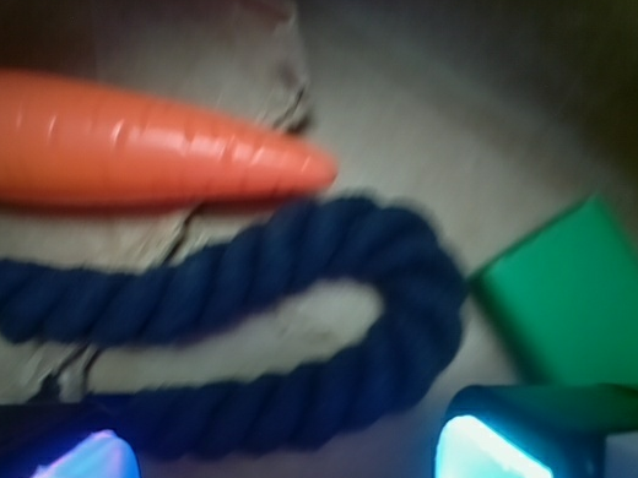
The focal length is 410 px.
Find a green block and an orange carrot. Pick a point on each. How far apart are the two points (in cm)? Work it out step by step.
Green block: pixel (571, 298), depth ≈ 8.0 cm
Orange carrot: pixel (17, 136), depth ≈ 8.0 cm
Difference across the image ≈ 11.9 cm
Depth difference = 8.0 - 8.0 = 0.0 cm
Straight-line distance = √(difference across the image² + depth difference²) = √(11.9² + 0.0²) = 11.9 cm
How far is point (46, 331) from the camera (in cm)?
8.4
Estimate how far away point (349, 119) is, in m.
0.10
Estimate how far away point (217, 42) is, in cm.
9.9
